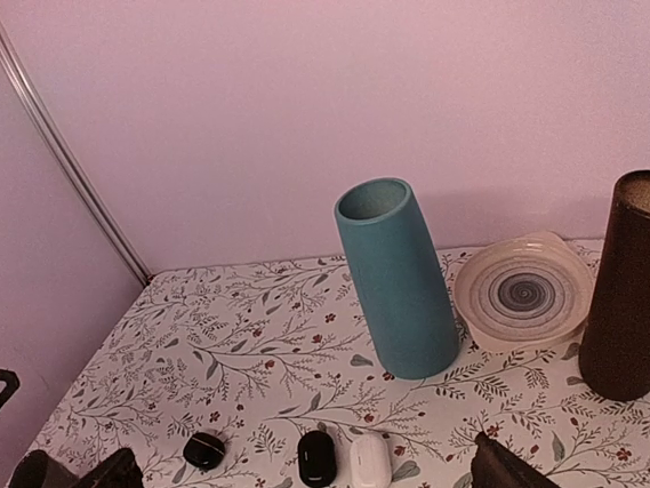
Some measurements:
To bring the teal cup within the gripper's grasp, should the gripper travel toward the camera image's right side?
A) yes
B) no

A

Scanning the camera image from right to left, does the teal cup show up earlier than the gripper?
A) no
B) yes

B

